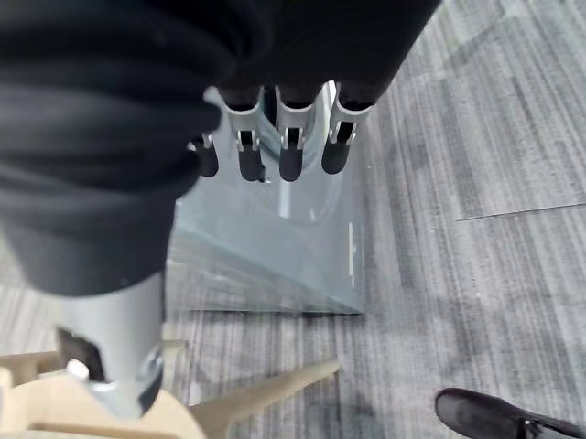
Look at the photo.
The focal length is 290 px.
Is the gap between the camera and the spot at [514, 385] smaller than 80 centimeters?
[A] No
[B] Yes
B

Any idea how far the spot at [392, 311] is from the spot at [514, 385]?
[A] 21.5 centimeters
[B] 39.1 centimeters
A

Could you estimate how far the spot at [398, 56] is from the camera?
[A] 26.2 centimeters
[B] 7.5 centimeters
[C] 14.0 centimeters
B

